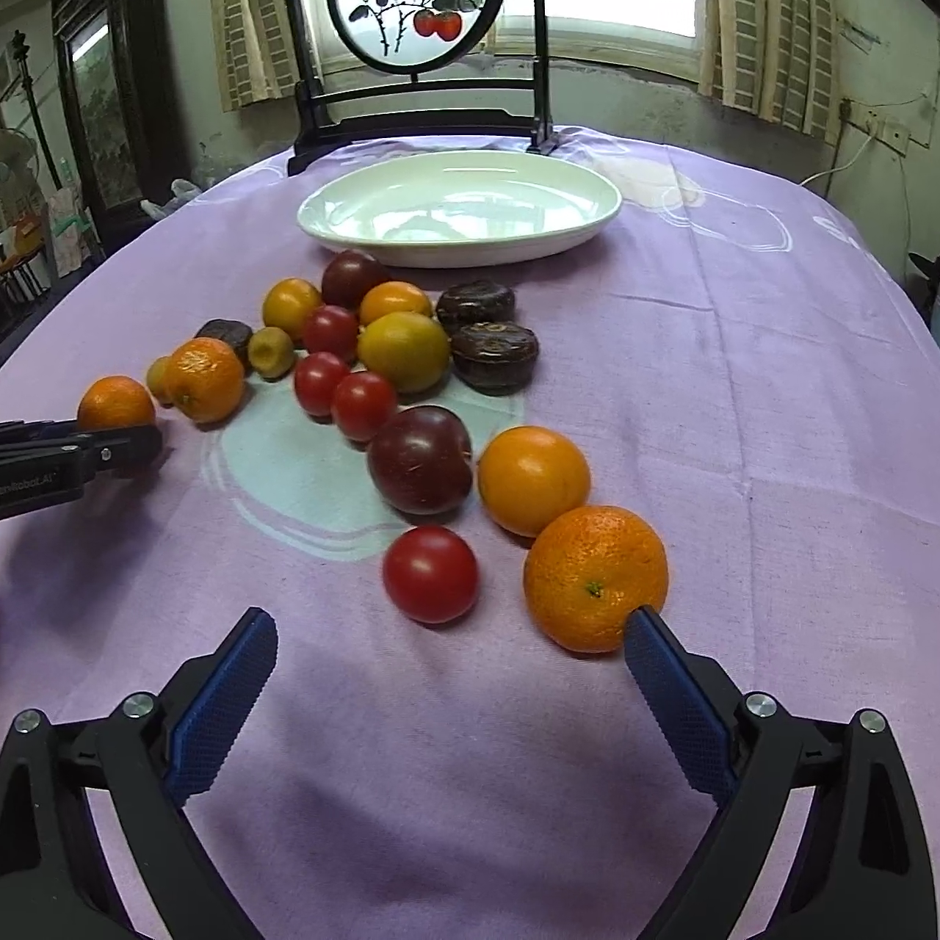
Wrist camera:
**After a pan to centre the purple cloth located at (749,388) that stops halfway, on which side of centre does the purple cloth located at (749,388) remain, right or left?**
right

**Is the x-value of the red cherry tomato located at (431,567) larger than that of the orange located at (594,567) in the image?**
no

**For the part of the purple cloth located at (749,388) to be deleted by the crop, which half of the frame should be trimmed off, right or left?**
right

